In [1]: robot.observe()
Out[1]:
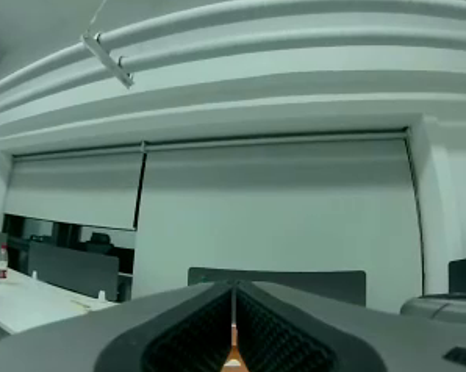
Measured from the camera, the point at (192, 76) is 1.37 meters away.
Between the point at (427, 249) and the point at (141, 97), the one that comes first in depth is the point at (427, 249).
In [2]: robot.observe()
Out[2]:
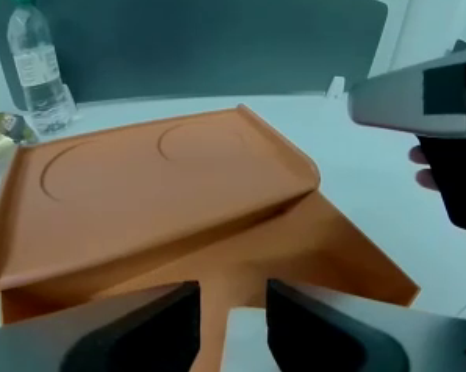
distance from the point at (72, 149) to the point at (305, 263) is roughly 0.24 meters
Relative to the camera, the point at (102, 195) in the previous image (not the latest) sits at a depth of 1.69 meters.
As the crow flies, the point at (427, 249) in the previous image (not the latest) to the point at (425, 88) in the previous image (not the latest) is 0.96 meters.
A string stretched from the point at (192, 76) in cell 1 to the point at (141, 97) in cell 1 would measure 0.39 meters.
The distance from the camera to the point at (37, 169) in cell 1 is 1.95 meters.
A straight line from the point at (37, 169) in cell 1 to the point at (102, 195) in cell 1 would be 1.01 meters long.
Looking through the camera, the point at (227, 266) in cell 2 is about 0.20 meters away.
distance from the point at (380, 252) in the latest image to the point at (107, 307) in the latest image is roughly 0.18 meters
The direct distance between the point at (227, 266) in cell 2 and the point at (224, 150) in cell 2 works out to 0.10 meters.
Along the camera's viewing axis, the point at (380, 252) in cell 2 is 0.17 meters out.
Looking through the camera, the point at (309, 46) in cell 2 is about 0.45 meters away.
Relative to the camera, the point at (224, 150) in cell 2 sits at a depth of 0.22 meters.
